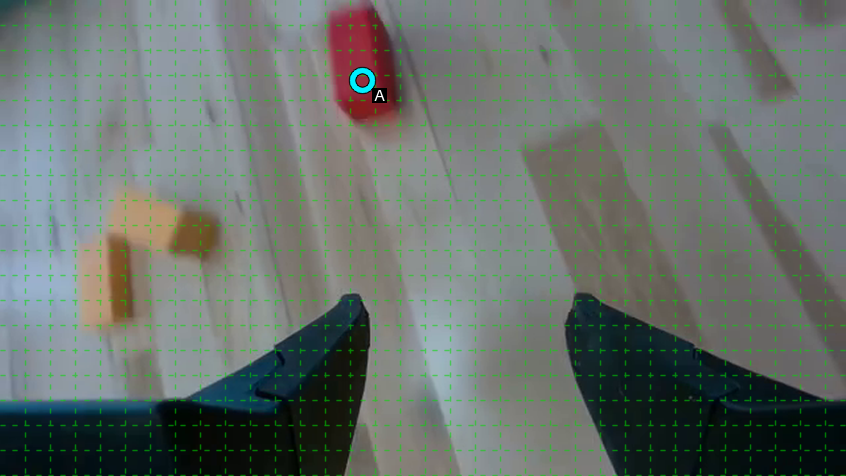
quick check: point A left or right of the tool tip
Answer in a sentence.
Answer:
Point A is positioned to the gripper's left.
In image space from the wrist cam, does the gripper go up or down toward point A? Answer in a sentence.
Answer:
In image space, the end effector points at point A after moving up.
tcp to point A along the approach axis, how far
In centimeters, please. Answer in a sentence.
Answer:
Depth-wise, along the approach, point A lies in front of the fingers by 16.2 cm.
